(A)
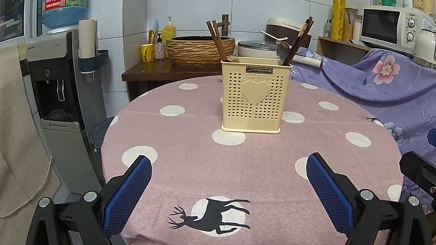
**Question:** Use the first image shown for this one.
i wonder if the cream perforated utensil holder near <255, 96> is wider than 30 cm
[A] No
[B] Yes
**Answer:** A

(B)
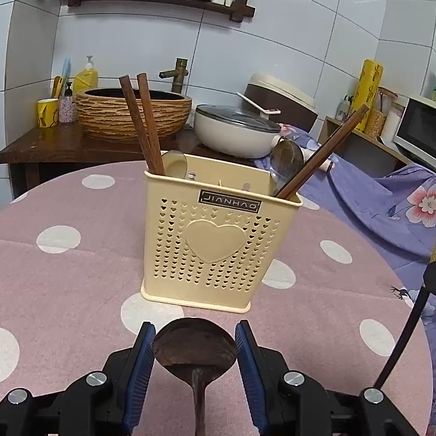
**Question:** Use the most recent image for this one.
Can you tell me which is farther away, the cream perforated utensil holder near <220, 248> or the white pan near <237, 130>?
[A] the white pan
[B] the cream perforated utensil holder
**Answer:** A

